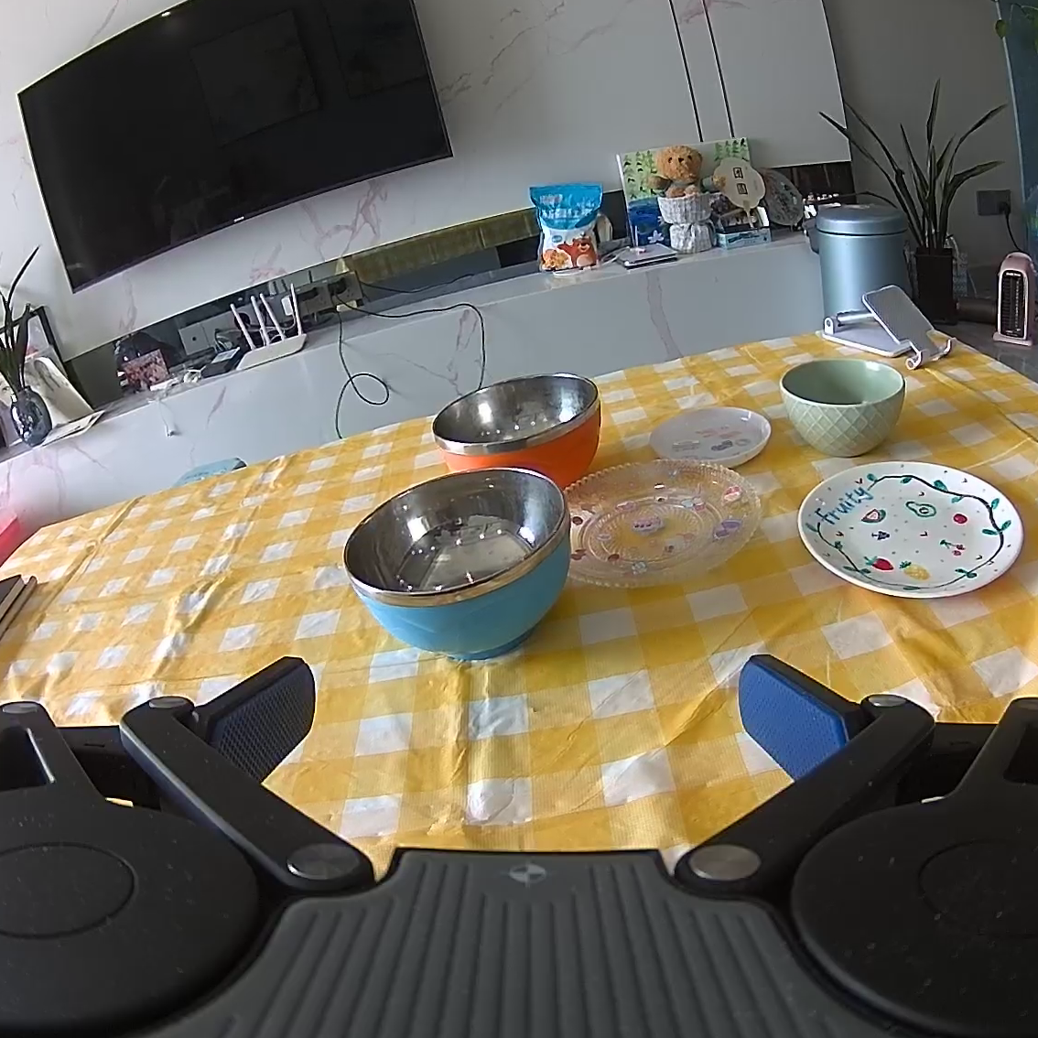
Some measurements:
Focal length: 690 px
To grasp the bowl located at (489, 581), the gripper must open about 11.9 cm.
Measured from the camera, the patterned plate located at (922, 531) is 36.9 cm away.
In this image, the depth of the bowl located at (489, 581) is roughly 32.5 cm.
